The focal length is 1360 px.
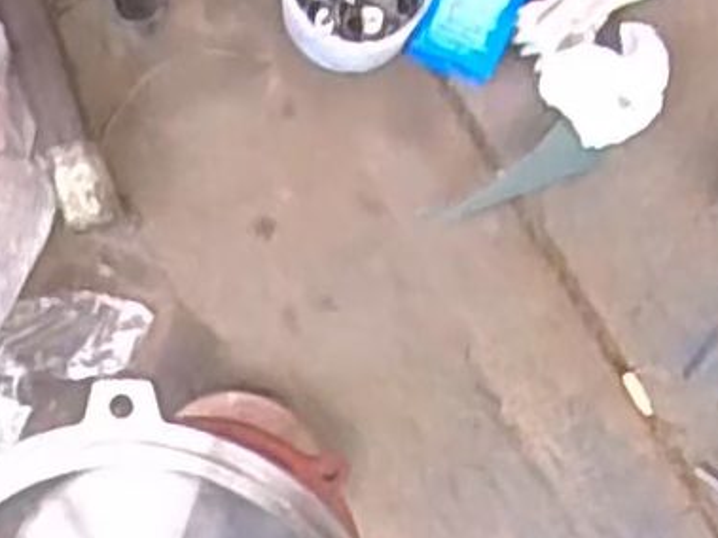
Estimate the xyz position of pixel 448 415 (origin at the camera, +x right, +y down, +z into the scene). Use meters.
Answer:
(0.062, 0.103, 0.953)

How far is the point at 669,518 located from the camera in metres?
0.955

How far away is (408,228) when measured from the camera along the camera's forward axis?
0.956 m

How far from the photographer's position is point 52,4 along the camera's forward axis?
0.936 metres

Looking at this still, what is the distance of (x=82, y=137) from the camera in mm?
900

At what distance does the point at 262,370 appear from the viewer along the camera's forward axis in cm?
94.4

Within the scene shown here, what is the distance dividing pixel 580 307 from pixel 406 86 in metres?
0.195

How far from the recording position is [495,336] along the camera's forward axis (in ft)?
3.143

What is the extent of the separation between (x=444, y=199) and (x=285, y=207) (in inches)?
4.35

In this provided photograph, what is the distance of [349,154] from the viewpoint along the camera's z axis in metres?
0.952

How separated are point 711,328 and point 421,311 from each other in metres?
0.199

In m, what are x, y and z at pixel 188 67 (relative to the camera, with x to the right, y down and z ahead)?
(-0.118, -0.139, 0.940)

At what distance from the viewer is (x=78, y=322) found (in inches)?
37.00

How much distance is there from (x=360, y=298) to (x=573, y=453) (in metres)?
0.182

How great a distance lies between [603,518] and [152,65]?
1.451 feet

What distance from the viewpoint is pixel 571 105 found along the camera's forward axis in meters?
0.940

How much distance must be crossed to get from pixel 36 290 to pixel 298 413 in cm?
20.1

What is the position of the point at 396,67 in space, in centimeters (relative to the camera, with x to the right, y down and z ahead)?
(2.6, -13.9, 94.9)
